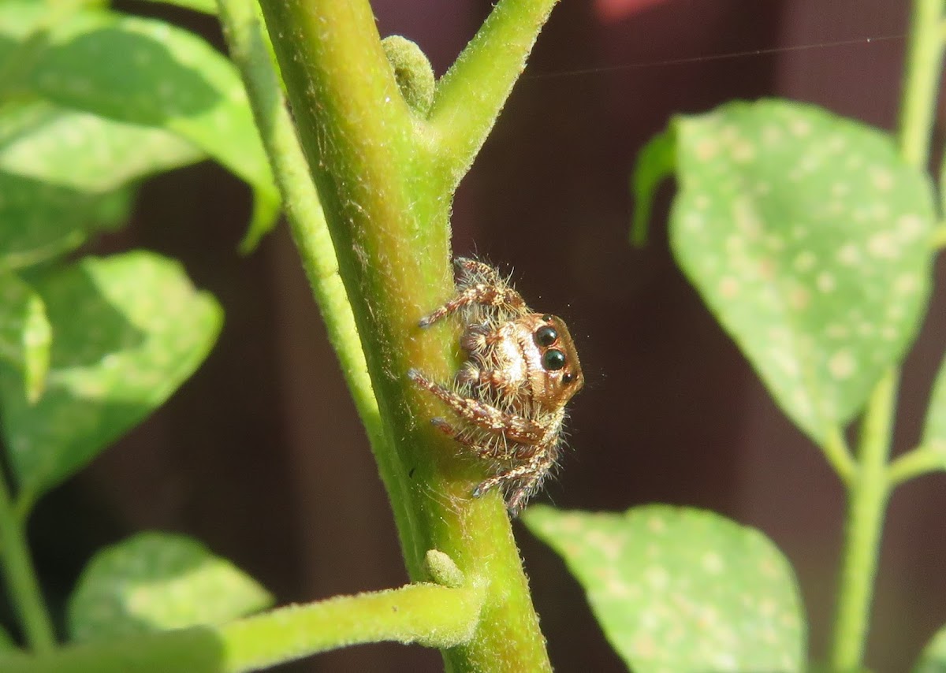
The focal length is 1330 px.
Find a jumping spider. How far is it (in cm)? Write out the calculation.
Position in the image: (506, 381)
Edge pixels: (486, 264), (523, 503)
Apparent size = sqrt((523 - 486)^2 + (503 - 264)^2) = 242 px
Real size: about 1.2 cm
Depth = focal length * real size / apparent size = 1330 * 1.2 / 242 = 6.6 cm
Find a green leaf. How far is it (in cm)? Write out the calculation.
Position in the image: (804, 247)
Edge pixels: (744, 103), (864, 403)
Apparent size = sqrt((864 - 744)^2 + (403 - 103)^2) = 323 px
Real size: about 1.8 cm
Depth = focal length * real size / apparent size = 1330 * 1.8 / 323 = 7.4 cm
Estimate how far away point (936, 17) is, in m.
0.076
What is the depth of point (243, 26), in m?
0.052
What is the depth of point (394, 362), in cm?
4.9
